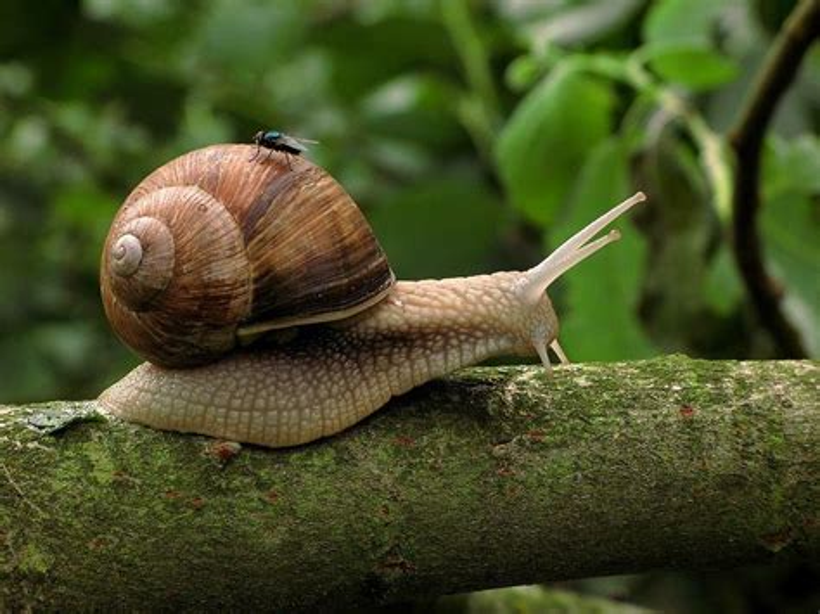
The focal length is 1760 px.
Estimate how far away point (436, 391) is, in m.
0.27
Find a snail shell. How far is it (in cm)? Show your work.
Pixel: (236, 253)
Endpoints: (101, 281), (371, 232)
Size in pixels = √((371 − 101)² + (281 − 232)²) = 274 px
Real size ≈ 4.3 cm
Depth = focal length × real size / size in pixels = 1760 × 4.3 / 274 = 27.6 cm
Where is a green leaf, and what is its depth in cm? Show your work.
Pixel: (602, 272)
Endpoints: (602, 142), (602, 358)
Size in pixels = 358 − 142 = 216 px
Real size ≈ 4.6 cm
Depth = focal length × real size / size in pixels = 1760 × 4.6 / 216 = 37.5 cm
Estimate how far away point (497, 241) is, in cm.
49.6
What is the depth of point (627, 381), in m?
0.26
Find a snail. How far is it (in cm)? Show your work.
Pixel: (291, 301)
Endpoints: (104, 291), (556, 317)
Size in pixels = √((556 − 104)² + (317 − 291)²) = 453 px
Real size ≈ 7.1 cm
Depth = focal length × real size / size in pixels = 1760 × 7.1 / 453 = 27.6 cm
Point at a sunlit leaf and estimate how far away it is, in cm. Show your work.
Pixel: (552, 139)
Endpoints: (518, 208), (585, 75)
Size in pixels = √((585 − 518)² + (208 − 75)²) = 149 px
Real size ≈ 3.4 cm
Depth = focal length × real size / size in pixels = 1760 × 3.4 / 149 = 40.2 cm
